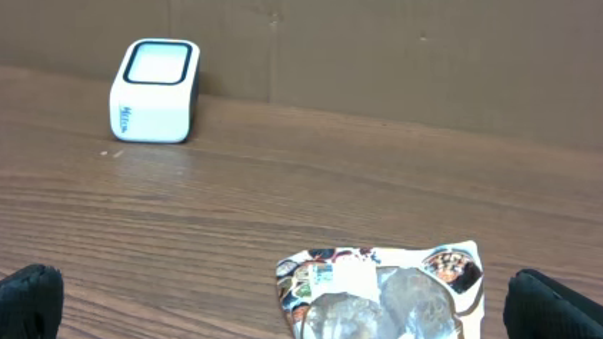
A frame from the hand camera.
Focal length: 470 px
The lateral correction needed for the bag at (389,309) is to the right.
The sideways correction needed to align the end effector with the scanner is 5.8 in to the left.
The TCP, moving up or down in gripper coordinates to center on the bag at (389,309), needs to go 6.2 in down.
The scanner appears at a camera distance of 20.2 in.
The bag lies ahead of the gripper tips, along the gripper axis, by 5.7 in.
